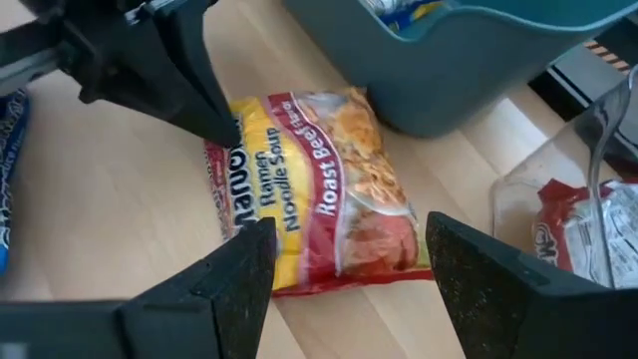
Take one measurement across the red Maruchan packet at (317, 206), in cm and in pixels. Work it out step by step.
Actual span ~ 12.2 cm
Opposite edges: (298, 91), (331, 289)
Apparent span = sqrt((331 - 298)**2 + (289 - 91)**2) = 201 px
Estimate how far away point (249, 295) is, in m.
0.077
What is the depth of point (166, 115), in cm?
16.9
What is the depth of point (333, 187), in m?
0.172
